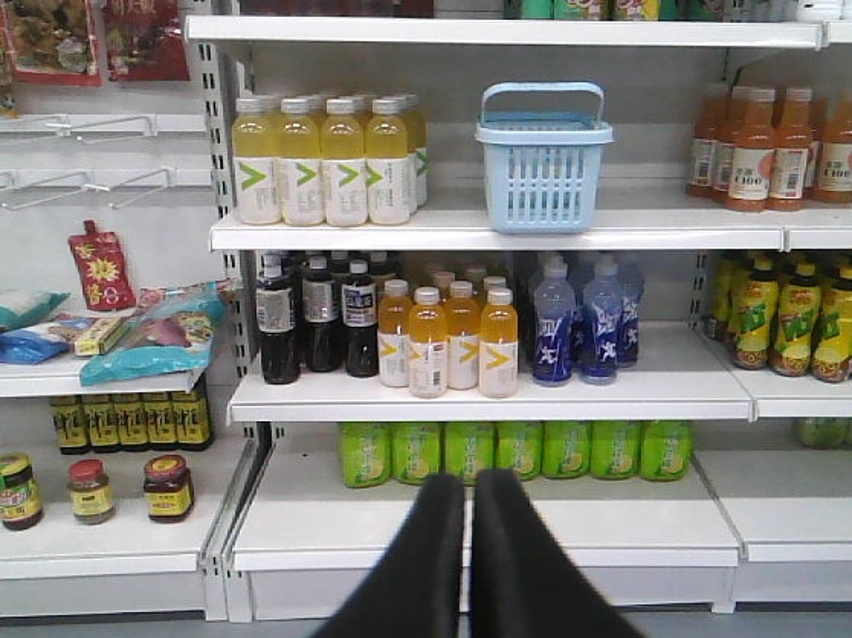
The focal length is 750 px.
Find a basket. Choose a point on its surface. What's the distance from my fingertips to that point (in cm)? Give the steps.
Where the fingertips would meet: pixel (471, 525), depth ≈ 12.0 cm
Basket: pixel (545, 170), depth ≈ 109.7 cm
Forward = object depth - fingertip depth = 109.7 - 12.0 = 97.7 cm
Right of the fingertips ≈ 11.0 cm
Down from the fingertips ≈ -27.4 cm
Distance = √(forward² + right² + down²) = √(97.7² + 11.0² + (-27.4)²) = 102.1 cm
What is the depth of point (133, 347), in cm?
125.1
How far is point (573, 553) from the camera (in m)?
1.33
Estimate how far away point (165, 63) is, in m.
1.33
